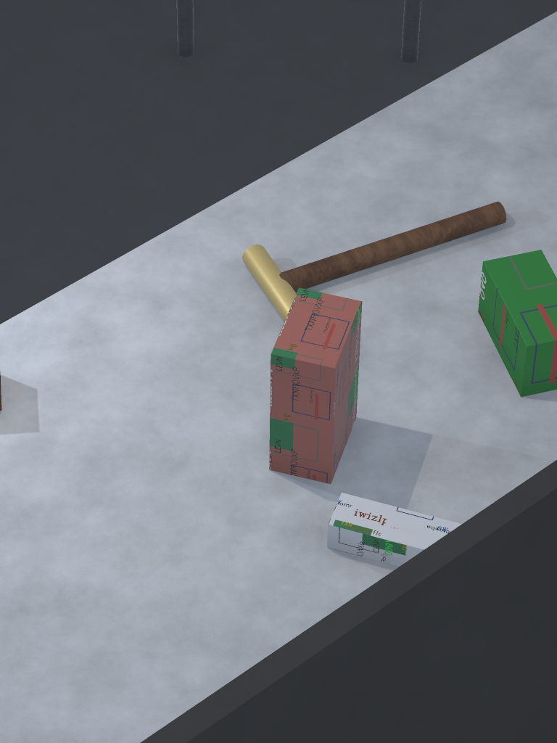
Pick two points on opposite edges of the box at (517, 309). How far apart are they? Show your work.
Physical span ≈ 14.3 cm
Endpoints: (517, 255), (517, 390)
Span in the image = 390 - 255 = 135 px
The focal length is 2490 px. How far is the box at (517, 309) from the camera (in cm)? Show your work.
Depth = focal length · physical span / span in the image = 2490 · 14.3 / 135 = 263.8 cm
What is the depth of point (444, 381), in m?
2.555
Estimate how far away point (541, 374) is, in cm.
252.3
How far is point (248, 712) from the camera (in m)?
1.705
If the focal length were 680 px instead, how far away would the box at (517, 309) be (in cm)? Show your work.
Depth = focal length · physical span / span in the image = 680 · 14.3 / 135 = 72.0 cm
